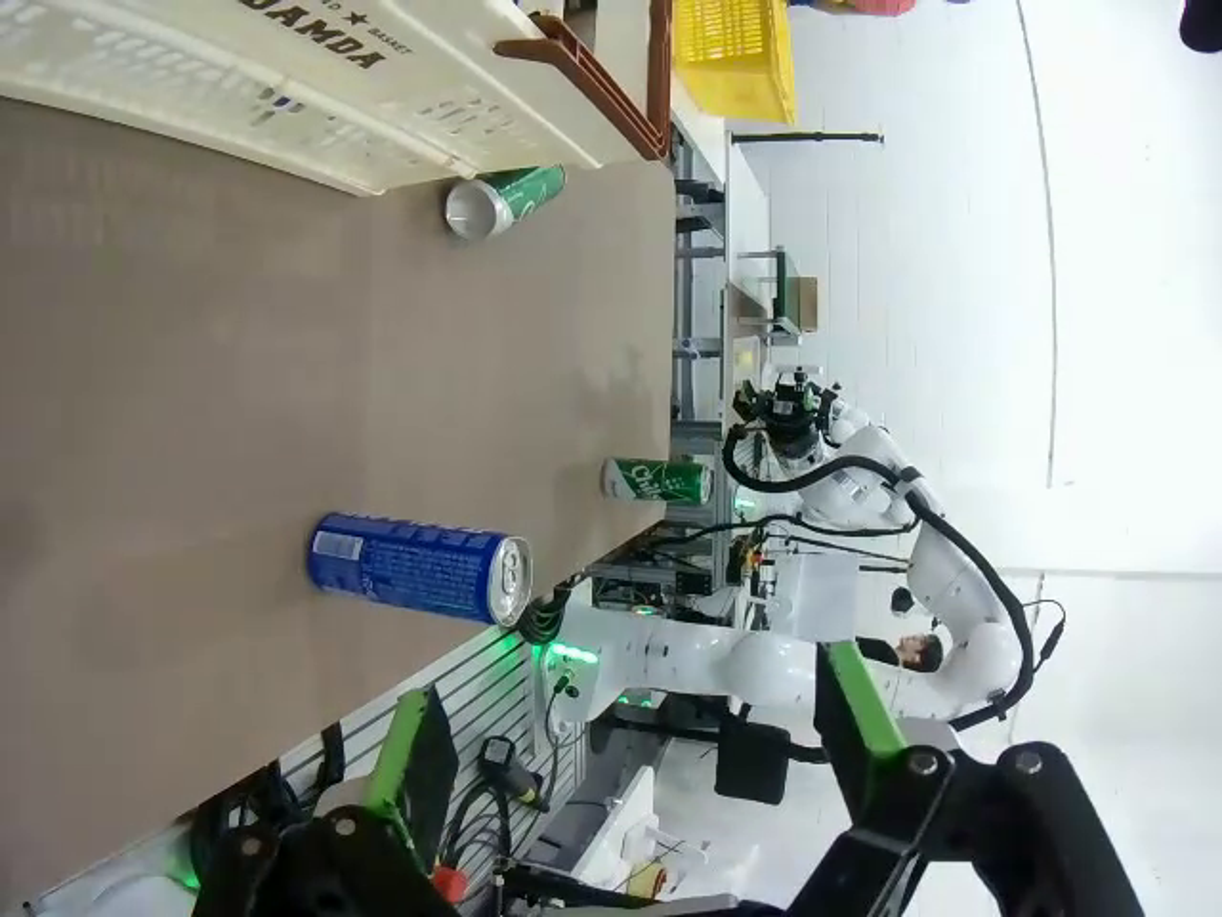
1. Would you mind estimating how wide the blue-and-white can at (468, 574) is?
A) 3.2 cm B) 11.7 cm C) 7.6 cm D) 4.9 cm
D
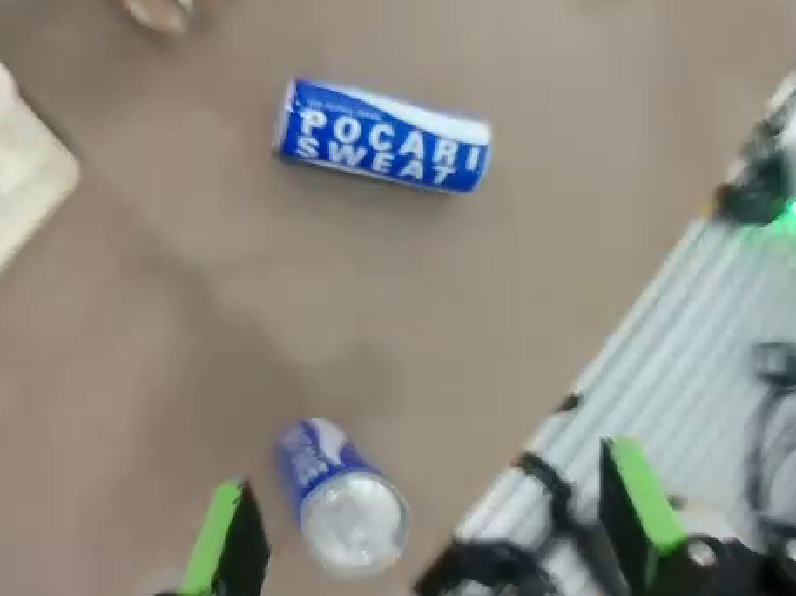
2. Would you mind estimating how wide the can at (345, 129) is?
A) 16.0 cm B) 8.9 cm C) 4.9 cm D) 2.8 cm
C
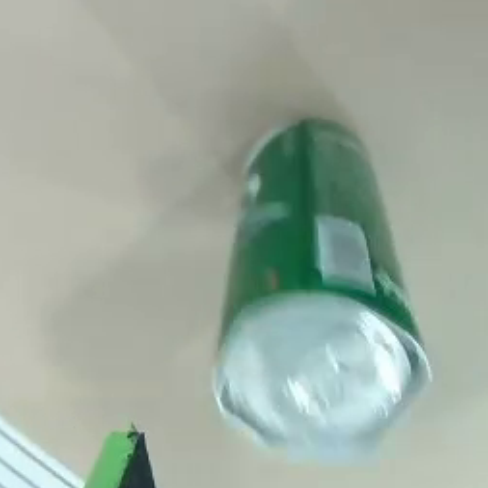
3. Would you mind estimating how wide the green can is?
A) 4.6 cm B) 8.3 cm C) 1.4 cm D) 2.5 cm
A
